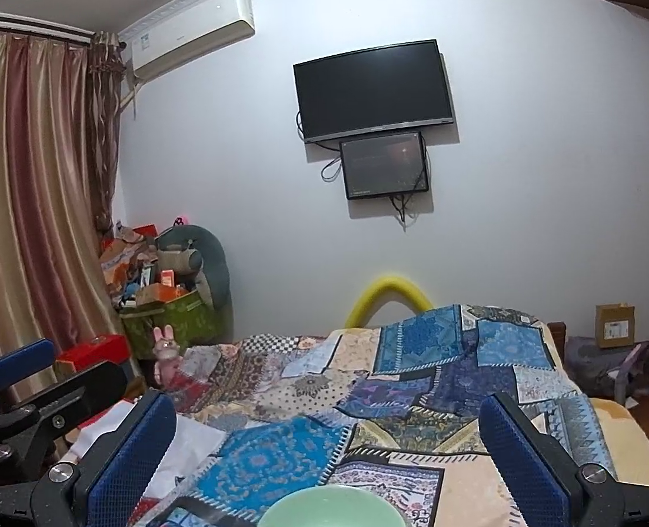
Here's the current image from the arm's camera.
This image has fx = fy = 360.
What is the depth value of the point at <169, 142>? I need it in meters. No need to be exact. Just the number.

2.03

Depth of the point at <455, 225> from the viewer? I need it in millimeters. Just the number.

1662

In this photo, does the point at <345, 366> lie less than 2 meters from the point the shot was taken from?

Yes.

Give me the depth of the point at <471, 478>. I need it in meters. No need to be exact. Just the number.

0.41

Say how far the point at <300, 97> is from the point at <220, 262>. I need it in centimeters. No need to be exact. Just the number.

97

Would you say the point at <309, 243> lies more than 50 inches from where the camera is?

Yes.

